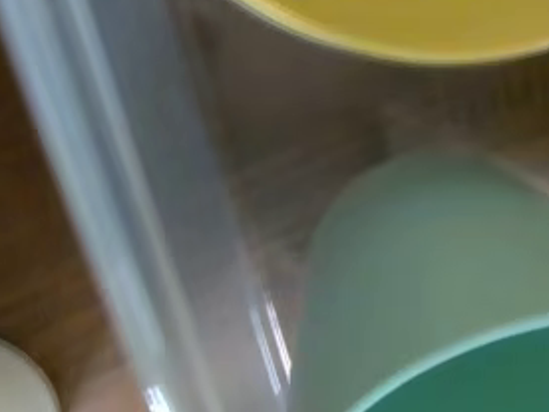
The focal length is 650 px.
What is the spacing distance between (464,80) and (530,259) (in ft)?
0.31

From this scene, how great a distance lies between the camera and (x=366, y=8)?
0.12 metres

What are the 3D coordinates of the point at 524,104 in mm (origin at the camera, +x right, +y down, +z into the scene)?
(70, -28, 179)

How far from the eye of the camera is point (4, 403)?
16.3cm

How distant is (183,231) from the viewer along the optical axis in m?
0.18

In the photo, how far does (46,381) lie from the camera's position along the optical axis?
0.19 m

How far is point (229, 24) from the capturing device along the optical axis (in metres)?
0.17

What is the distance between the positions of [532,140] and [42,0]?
0.446ft

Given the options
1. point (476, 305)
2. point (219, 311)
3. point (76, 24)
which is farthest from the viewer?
point (219, 311)

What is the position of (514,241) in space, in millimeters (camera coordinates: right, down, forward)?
(37, 6, 100)

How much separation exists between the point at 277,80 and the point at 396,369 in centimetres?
11.3

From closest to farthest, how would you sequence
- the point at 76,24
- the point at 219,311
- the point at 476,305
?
the point at 476,305 → the point at 76,24 → the point at 219,311

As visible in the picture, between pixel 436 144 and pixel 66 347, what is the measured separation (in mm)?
122

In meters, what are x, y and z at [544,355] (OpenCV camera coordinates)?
(0.063, 0.035, 0.148)

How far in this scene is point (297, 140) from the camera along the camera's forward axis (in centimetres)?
17.8

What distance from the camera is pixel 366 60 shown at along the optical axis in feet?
0.57

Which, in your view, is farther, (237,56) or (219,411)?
(219,411)

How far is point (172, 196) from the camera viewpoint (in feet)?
0.59

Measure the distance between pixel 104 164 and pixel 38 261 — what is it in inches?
1.35

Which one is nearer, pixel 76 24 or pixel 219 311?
pixel 76 24

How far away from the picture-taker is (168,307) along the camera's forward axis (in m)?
0.19

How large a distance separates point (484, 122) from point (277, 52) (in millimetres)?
61
